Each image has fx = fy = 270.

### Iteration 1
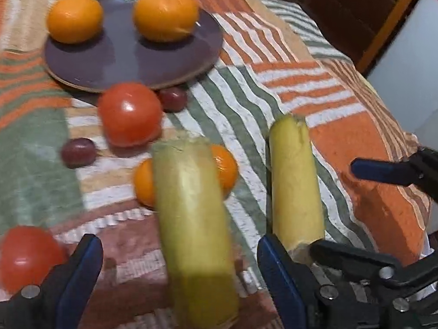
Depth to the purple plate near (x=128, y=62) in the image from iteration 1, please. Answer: 247 millimetres.

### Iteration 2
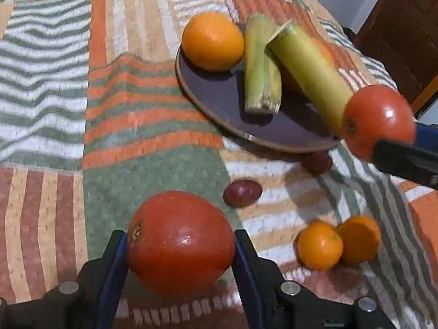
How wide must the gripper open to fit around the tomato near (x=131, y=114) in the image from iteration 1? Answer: 44 millimetres, roughly.
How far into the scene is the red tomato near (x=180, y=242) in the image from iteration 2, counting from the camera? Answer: The depth is 95 millimetres.
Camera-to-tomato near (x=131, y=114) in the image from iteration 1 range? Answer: 174 millimetres.
